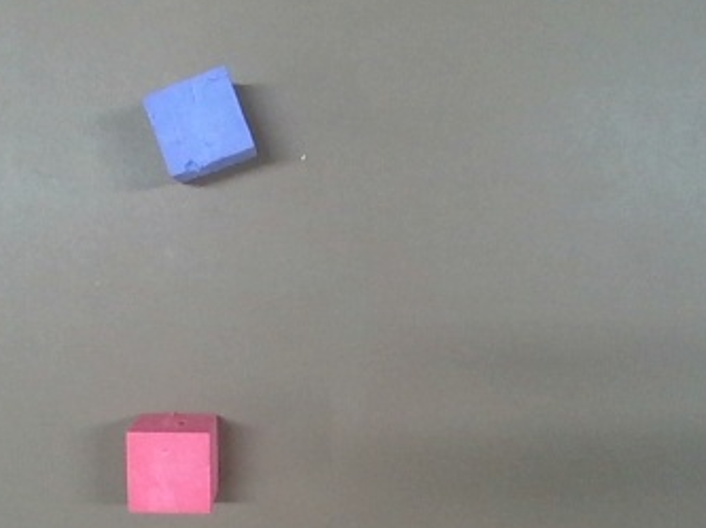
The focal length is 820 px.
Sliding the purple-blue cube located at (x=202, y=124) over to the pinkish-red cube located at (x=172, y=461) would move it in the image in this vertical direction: down.
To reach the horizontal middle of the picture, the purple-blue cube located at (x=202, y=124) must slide right.
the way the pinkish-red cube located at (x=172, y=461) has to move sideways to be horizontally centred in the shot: right.
